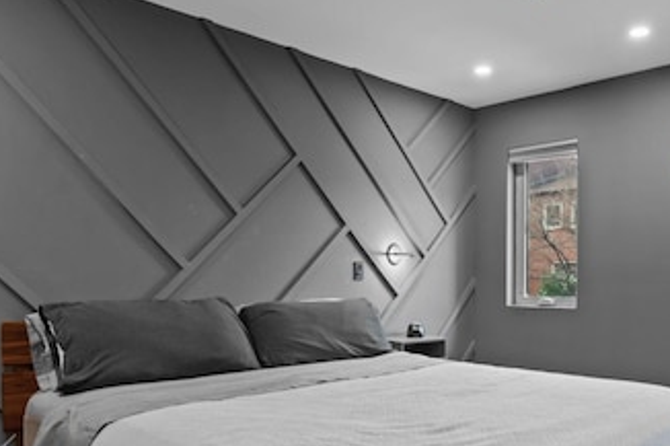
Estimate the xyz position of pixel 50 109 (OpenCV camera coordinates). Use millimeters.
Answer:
(-1236, -481, 3215)

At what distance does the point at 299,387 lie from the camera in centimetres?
274

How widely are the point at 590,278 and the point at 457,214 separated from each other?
1.15 metres

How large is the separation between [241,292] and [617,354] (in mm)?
2487

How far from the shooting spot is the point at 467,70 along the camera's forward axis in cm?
434

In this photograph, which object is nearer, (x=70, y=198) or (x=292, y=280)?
(x=70, y=198)

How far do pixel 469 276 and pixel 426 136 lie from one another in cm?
114

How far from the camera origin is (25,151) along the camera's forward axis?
123 inches

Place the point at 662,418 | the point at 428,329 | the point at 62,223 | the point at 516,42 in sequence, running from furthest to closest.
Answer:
1. the point at 428,329
2. the point at 516,42
3. the point at 62,223
4. the point at 662,418

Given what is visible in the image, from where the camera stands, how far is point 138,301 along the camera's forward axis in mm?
3156

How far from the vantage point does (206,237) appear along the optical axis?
3.63 metres

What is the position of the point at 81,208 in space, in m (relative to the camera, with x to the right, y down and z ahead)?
(-1.14, -0.05, 3.26)

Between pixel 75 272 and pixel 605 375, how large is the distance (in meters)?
3.27

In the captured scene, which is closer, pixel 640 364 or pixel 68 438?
pixel 68 438

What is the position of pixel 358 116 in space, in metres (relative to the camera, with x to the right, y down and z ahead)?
(0.18, -0.69, 4.43)

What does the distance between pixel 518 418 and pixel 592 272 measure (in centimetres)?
261

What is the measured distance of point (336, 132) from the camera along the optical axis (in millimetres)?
4288

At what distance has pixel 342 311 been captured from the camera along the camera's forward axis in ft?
12.1

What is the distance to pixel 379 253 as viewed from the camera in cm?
445

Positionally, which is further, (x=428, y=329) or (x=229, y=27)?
(x=428, y=329)

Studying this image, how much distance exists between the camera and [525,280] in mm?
4936

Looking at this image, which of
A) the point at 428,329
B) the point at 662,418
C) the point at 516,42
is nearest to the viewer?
the point at 662,418

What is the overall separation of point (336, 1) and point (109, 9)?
3.51 feet
